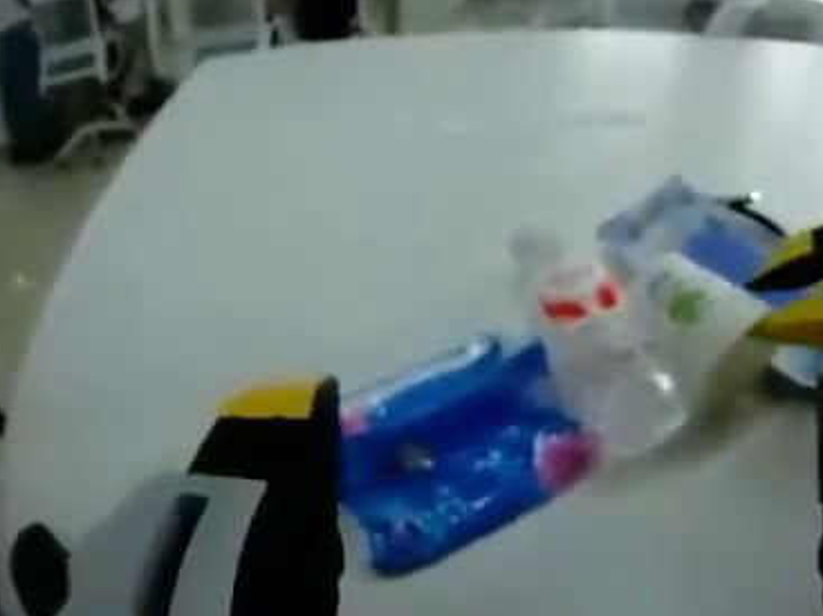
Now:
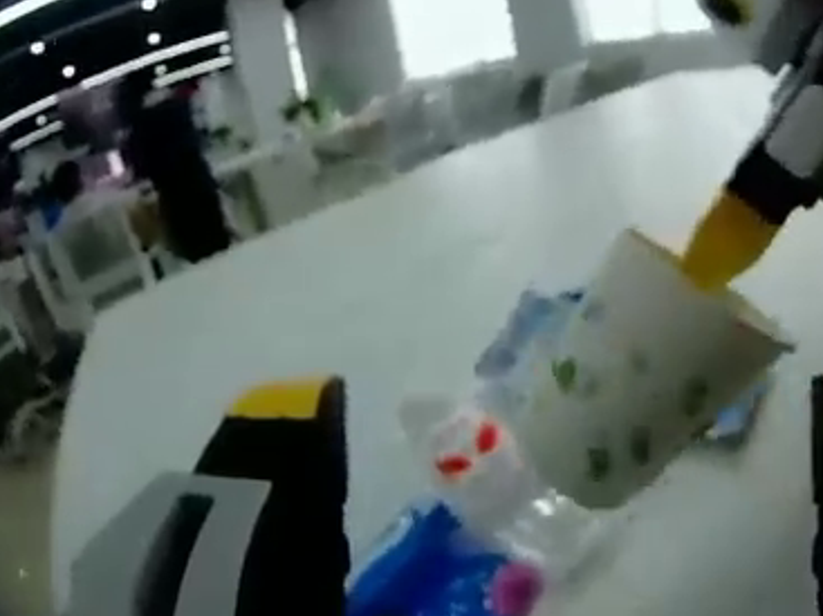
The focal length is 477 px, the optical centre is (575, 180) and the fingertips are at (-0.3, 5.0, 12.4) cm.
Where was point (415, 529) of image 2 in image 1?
[488, 364]
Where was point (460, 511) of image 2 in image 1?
[553, 356]
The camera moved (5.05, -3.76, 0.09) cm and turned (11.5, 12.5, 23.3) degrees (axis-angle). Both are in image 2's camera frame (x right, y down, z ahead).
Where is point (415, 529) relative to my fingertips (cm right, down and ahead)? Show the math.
Match in image 1: (488, 364)
Lens distortion: too large to triangulate
Depth ≈ 19.8 cm
Right of the camera ≈ -8.7 cm
Down from the camera ≈ 19.2 cm
Offset = (right, down, depth) − fingertips = (-8.7, 19.2, 19.8) − (-0.3, 5.0, 12.4) = (-8.4, 14.2, 7.4) cm
Would the fingertips close on that exact spot? no
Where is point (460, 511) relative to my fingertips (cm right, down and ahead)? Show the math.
Match in image 1: (553, 356)
Lens distortion: too large to triangulate
Depth ≈ 20.8 cm
Right of the camera ≈ -6.2 cm
Down from the camera ≈ 18.1 cm
Offset = (right, down, depth) − fingertips = (-6.2, 18.1, 20.8) − (-0.3, 5.0, 12.4) = (-5.9, 13.1, 8.4) cm
Would the fingertips close on that exact spot? no
